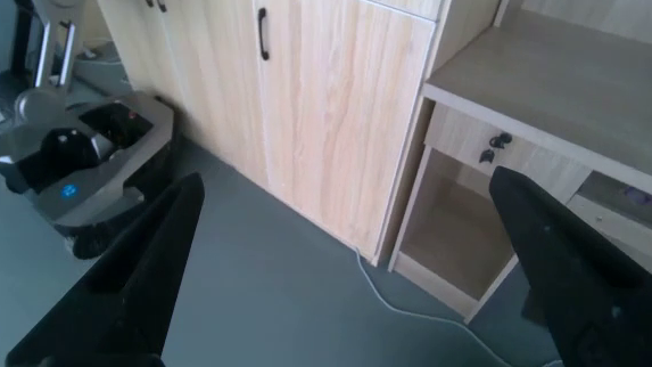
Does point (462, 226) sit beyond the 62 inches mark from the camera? no
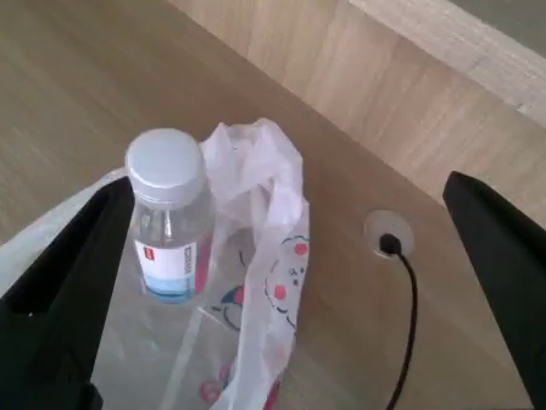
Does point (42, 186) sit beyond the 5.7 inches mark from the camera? yes
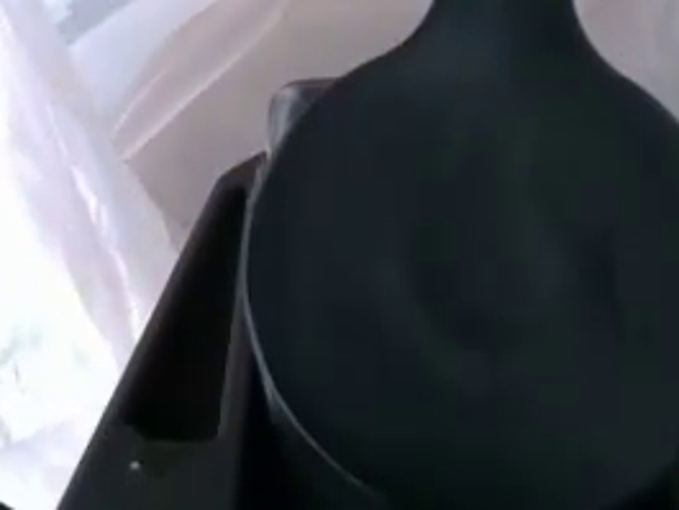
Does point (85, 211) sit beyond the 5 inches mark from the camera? yes
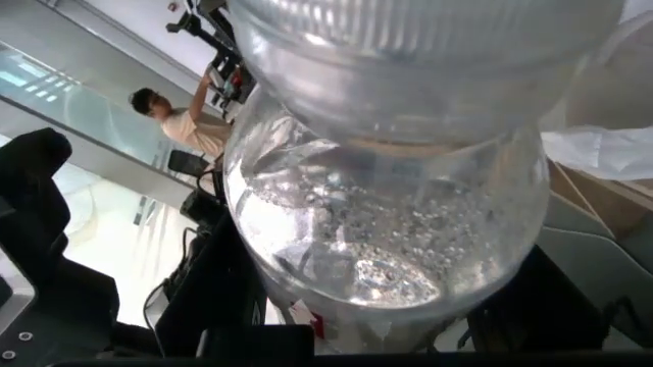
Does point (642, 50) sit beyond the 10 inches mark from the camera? yes
